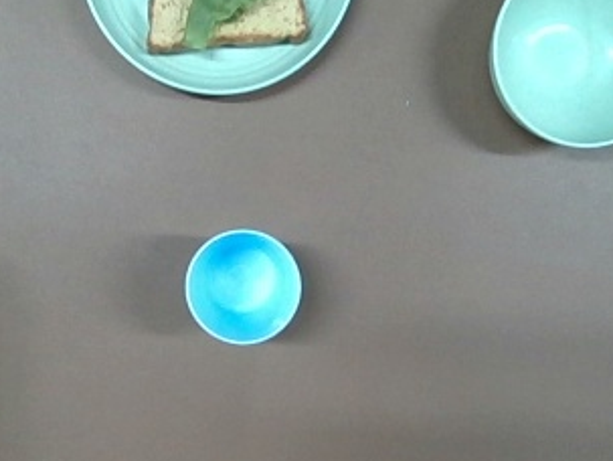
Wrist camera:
1. I'm wondering how far the spot at pixel (468, 37) is from the spot at pixel (162, 37).
1. 42 inches 2. 9 inches 3. 15 inches 4. 25 inches
2. 9 inches
2. what is distance of the spot at pixel (168, 15) to the camera
1. 12 inches 2. 6 inches 3. 42 inches 4. 22 inches
4. 22 inches
3. Distance of the spot at pixel (162, 37) from the lens?
1. 22 inches 2. 16 inches
1. 22 inches
4. The spot at pixel (318, 447) is how far from the spot at pixel (482, 152)?
1. 4 inches 2. 7 inches 3. 16 inches 4. 10 inches
4. 10 inches
5. need distance the spot at pixel (438, 453) to the spot at pixel (168, 15)
1. 5 inches 2. 10 inches 3. 15 inches 4. 7 inches
3. 15 inches
6. Tell me the distance between the camera and the spot at pixel (482, 152).
1. 24 inches 2. 36 inches 3. 80 inches 4. 54 inches
1. 24 inches
7. Camera-to-spot at pixel (318, 447) range?
1. 24 inches 2. 39 inches 3. 99 inches 4. 62 inches
1. 24 inches
